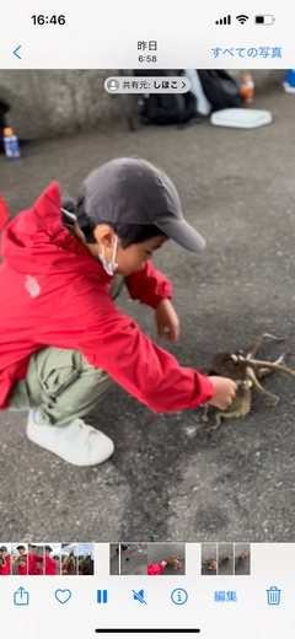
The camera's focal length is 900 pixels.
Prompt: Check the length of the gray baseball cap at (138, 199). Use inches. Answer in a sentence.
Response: Lengthwise, the gray baseball cap at (138, 199) comes in at around 10.3 in.

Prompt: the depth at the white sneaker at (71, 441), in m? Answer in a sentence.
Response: The distance between the lens and the white sneaker at (71, 441) is 2.059 m.

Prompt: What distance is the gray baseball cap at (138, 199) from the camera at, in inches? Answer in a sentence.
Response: From where the picture was taken, the gray baseball cap at (138, 199) is about 68.6 in away.

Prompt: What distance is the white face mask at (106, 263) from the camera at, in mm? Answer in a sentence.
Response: Looking through the camera, the white face mask at (106, 263) is about 1858 mm away.

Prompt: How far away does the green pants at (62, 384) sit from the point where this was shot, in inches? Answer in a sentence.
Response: In this image, the depth of the green pants at (62, 384) is roughly 78.1 in.

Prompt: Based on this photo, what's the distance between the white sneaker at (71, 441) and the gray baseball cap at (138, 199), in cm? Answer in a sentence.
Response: The estimated distance from the gray baseball cap at (138, 199) to the white sneaker at (71, 441) is 62.3 cm.

